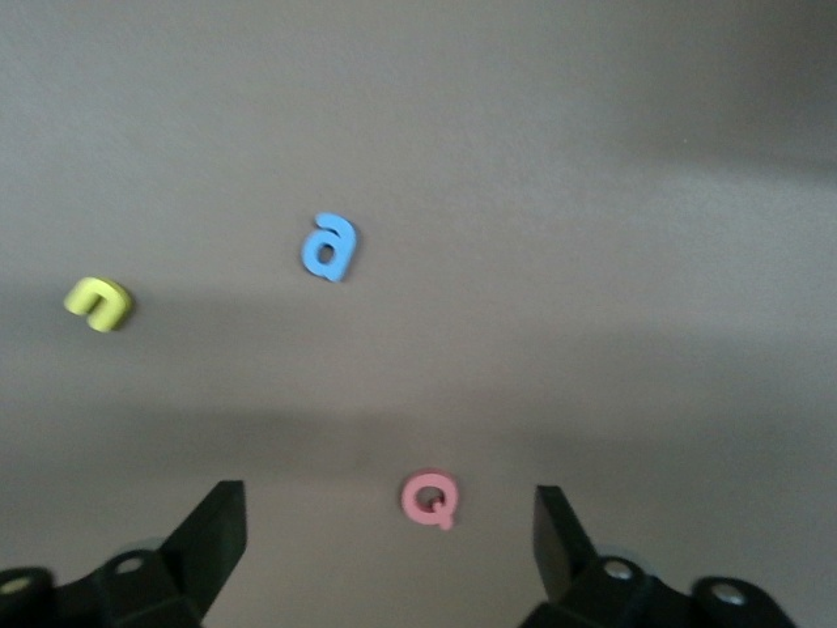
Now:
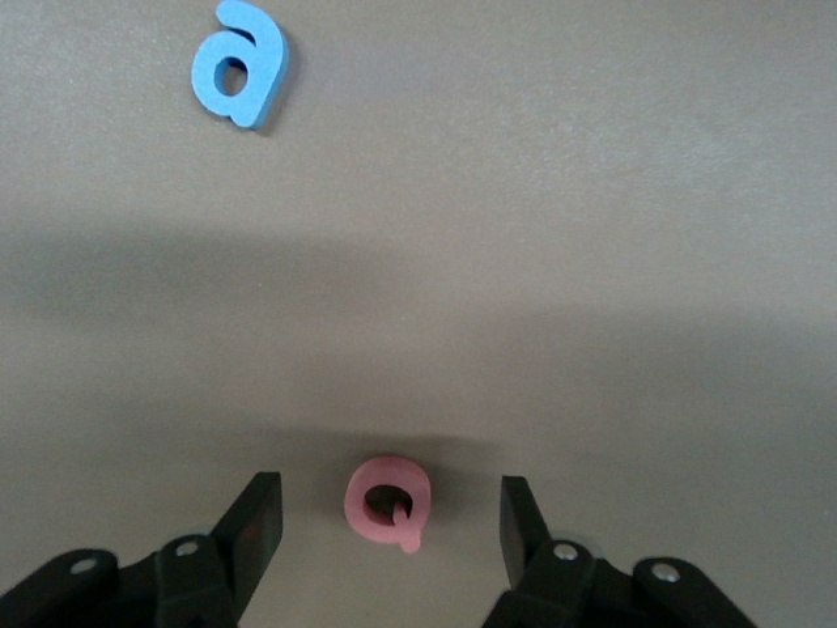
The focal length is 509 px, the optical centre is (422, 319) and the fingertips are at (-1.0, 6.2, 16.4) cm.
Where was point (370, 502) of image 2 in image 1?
[418, 498]
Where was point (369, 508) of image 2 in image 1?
[417, 502]
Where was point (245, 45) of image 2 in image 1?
[332, 236]
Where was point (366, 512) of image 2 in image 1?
[415, 504]
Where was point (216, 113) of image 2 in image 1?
[316, 274]
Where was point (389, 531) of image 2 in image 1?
[430, 516]
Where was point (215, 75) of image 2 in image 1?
[315, 253]
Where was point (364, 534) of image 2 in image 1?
[415, 518]
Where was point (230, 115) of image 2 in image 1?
[325, 275]
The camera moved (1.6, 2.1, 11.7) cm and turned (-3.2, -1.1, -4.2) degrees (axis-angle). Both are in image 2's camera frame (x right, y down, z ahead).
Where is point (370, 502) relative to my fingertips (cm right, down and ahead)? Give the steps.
Same point in image 1: (418, 498)
Lens distortion: small
Corrected for the turn = (418, 498) rotated by (3.2, 1.1, 4.2) degrees = (416, 466)
Shift in x = 416 − 370 = 46 px
Pixels from centre = 416 − 422 = -6 px
Depth = (focal length × move right − pixels from centre × move ahead) ÷ shift = (509 × 1.6 − (-6) × 11.7) ÷ 46 = (814.4 − (-70.2)) ÷ 46 = 884.6 ÷ 46 = 19.2 cm
Right of the camera = (x − centre x) × depth ÷ focal length = (370 − 422) × 19.2 ÷ 509 = -2.0 cm
Down from the camera = (y − centre y) × depth ÷ focal length = (502 − 319) × 19.2 ÷ 509 = 6.9 cm
Offset = (right, down, depth) − fingertips = (-2.0, 6.9, 19.2) − (-1.0, 6.2, 16.4) = (-1.0, 0.7, 2.8) cm
Between the fingers? no
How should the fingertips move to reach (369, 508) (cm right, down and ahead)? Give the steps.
Same point in image 1: (417, 502)
Lens distortion: small
Corrected for the turn = (417, 502) rotated by (3.2, 1.1, 4.2) degrees = (415, 470)
Shift in x = 415 − 369 = 46 px
Pixels from centre = 415 − 422 = -7 px
Depth = (focal length × move right − pixels from centre × move ahead) ÷ shift = (509 × 1.6 − (-7) × 11.7) ÷ 46 = (814.4 − (-81.9)) ÷ 46 = 896.3 ÷ 46 = 19.5 cm
Right of the camera = (x − centre x) × depth ÷ focal length = (369 − 422) × 19.5 ÷ 509 = -2.0 cm
Down from the camera = (y − centre y) × depth ÷ focal length = (508 − 319) × 19.5 ÷ 509 = 7.2 cm
Offset = (right, down, depth) − fingertips = (-2.0, 7.2, 19.5) − (-1.0, 6.2, 16.4) = (-1.0, 1.0, 3.1) cm
Between the fingers? no
